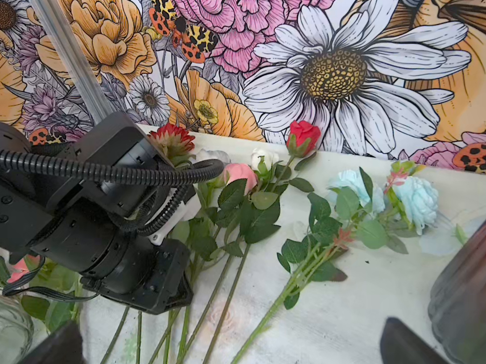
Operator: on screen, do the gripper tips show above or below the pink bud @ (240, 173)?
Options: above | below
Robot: below
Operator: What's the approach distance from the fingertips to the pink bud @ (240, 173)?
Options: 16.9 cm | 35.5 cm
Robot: 35.5 cm
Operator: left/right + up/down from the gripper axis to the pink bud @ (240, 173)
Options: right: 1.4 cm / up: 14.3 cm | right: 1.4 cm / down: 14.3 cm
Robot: right: 1.4 cm / down: 14.3 cm
